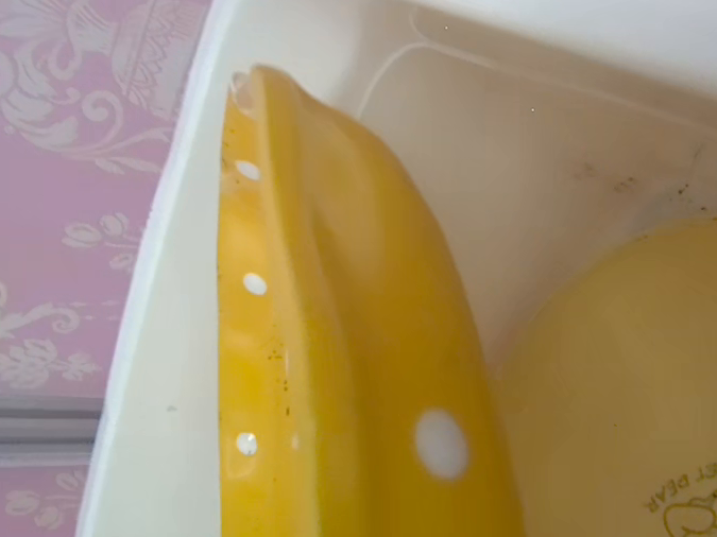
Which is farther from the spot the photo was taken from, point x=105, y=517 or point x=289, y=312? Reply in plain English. Point x=105, y=517 lies farther out.
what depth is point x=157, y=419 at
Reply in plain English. Maybe 246 mm.
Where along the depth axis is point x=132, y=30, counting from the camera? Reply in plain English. Point x=132, y=30 sits about 467 mm away.
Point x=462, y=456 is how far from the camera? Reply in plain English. It's 74 mm away.
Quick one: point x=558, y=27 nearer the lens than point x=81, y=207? Yes
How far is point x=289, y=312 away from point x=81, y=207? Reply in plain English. The distance is about 498 mm.
